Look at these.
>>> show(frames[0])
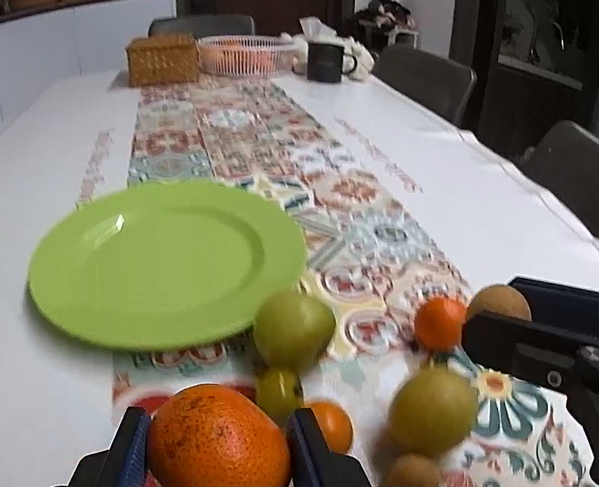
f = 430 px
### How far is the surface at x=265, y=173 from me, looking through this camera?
48.7 cm

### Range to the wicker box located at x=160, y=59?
83.5 cm

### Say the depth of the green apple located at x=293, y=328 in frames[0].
22.8 cm

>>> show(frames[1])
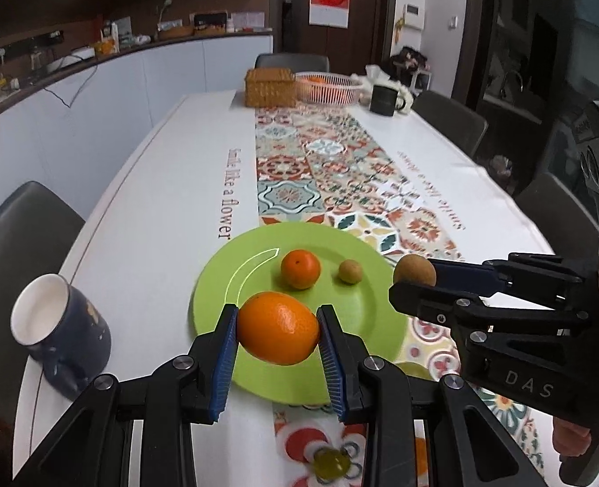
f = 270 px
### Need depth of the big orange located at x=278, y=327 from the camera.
10.1 cm

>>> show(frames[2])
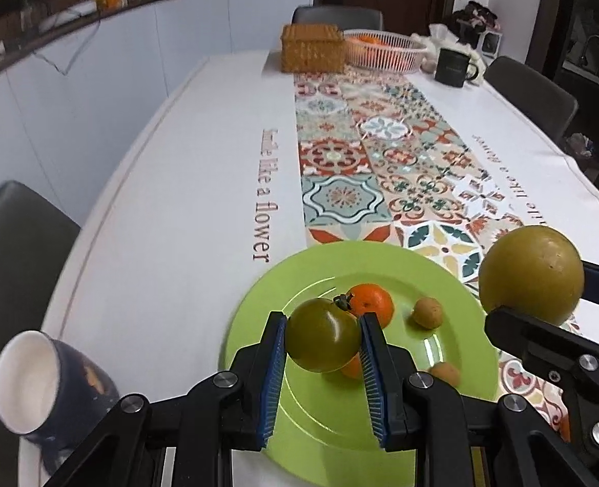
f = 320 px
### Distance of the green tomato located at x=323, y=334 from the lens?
10.1 cm

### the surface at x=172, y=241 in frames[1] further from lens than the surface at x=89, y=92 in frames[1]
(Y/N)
N

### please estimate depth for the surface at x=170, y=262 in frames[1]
30.8 cm

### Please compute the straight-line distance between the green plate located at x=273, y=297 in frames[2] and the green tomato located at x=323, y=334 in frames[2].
16.2 cm

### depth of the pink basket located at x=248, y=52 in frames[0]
91.2 cm

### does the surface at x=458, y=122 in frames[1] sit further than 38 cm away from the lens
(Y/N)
Y

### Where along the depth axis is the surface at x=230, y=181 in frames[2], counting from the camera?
39.6 cm

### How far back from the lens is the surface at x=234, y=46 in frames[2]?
150.6 cm

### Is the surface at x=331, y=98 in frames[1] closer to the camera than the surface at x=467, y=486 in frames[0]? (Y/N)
N

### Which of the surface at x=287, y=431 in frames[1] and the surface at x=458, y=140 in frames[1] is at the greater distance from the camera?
The surface at x=458, y=140 in frames[1]

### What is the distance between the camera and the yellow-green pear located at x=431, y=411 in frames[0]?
19.4 cm

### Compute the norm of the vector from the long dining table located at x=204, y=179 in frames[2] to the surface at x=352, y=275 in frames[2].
24.4 cm

